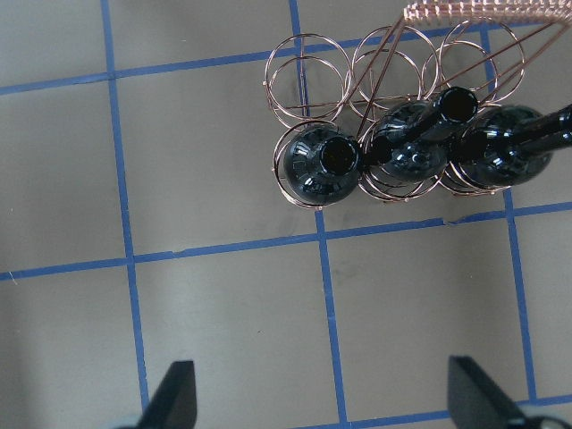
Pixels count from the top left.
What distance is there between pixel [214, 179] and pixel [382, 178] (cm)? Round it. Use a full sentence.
The distance separating pixel [214, 179] and pixel [382, 178] is roughly 22 cm.
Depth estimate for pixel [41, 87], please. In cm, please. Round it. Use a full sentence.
In this image, the depth of pixel [41, 87] is roughly 53 cm.
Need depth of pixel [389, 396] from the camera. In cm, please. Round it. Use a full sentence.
Looking through the camera, pixel [389, 396] is about 52 cm away.
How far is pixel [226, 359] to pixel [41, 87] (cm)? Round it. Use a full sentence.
The vector from pixel [226, 359] to pixel [41, 87] has a length of 42 cm.
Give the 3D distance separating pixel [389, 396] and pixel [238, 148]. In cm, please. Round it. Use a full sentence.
The Euclidean distance from pixel [389, 396] to pixel [238, 148] measures 36 cm.
